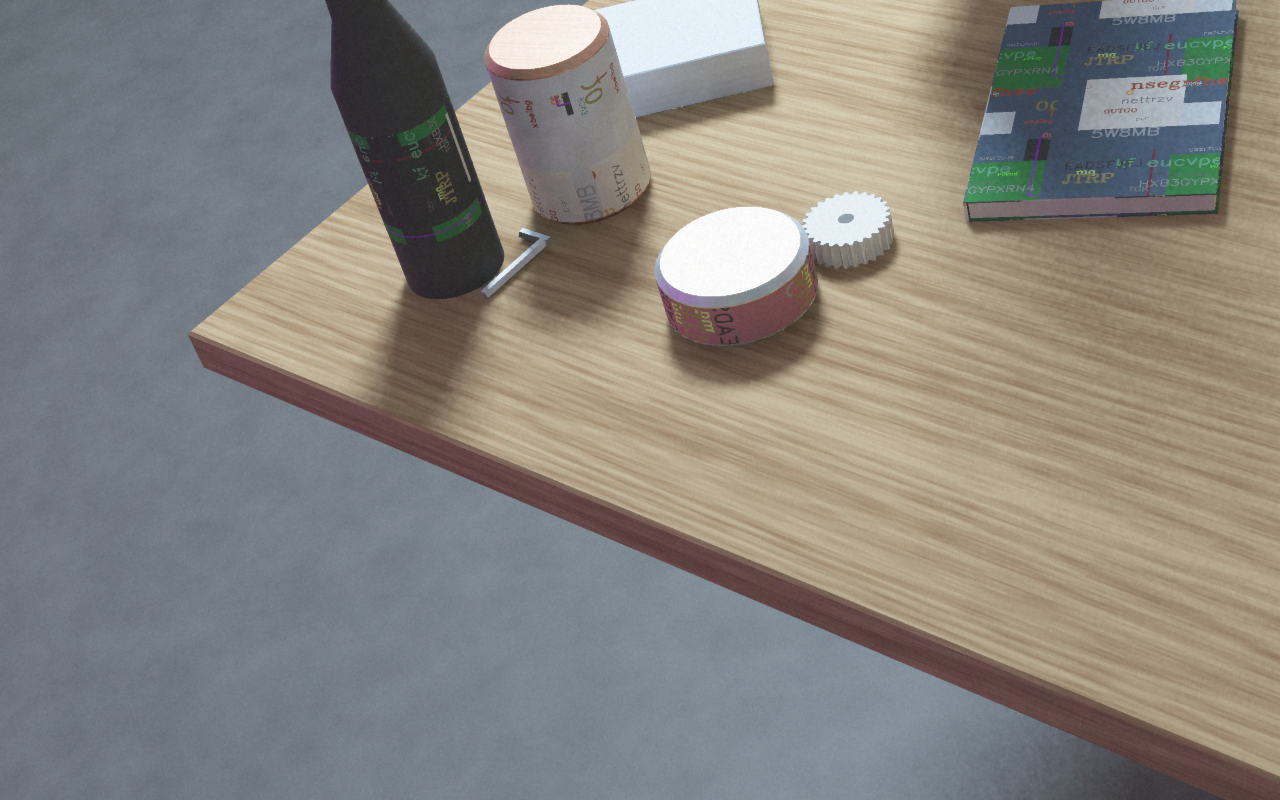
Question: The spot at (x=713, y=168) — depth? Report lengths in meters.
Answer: Approximately 1.25 metres.

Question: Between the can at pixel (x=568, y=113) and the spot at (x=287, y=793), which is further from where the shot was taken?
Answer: The spot at (x=287, y=793).

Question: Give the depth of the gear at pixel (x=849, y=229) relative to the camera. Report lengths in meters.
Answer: Approximately 1.15 metres.

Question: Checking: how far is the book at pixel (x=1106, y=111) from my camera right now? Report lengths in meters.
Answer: Approximately 1.18 metres.

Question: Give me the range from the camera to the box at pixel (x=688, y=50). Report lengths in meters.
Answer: Approximately 1.30 metres.

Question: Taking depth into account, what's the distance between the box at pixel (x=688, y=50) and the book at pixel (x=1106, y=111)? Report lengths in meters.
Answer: Approximately 0.27 metres.

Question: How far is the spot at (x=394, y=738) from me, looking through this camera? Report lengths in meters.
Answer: Approximately 1.93 metres.

